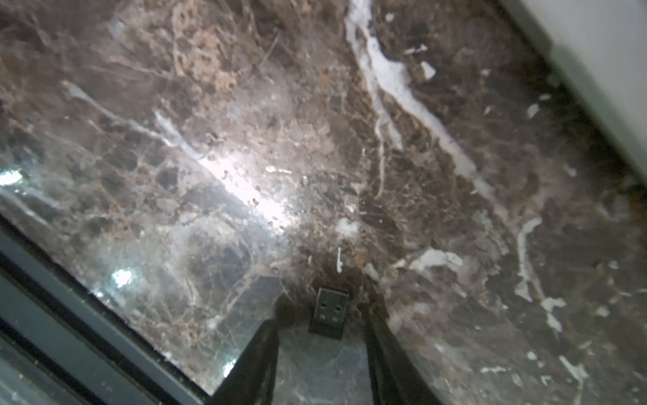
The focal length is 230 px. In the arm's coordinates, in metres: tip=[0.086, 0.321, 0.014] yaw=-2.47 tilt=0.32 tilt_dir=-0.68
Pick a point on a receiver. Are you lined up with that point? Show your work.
Receiver: at (329, 312)
Going straight down, the gripper lands at: (323, 330)
Offset right in the picture ≈ 0.002 m
Offset up in the picture ≈ 0.007 m
Picture right, in the arm's axes = (cos(yaw), sin(yaw)) = (cos(-2.47), sin(-2.47)) = (-0.783, -0.622)
Picture up, in the arm's axes = (-sin(yaw), cos(yaw)) = (0.622, -0.783)
Move = offset right * picture right + offset up * picture up = 0.002 * (-0.783, -0.622) + 0.007 * (0.622, -0.783) = (0.003, -0.007) m
Target = tip + move = (0.086, 0.321) + (0.003, -0.007) = (0.089, 0.314) m
Distance to move = sqrt(0.003^2 + (-0.007)^2) = 0.008 m
Lined up (within 0.02 m)? 0.008 < 0.02, so yes
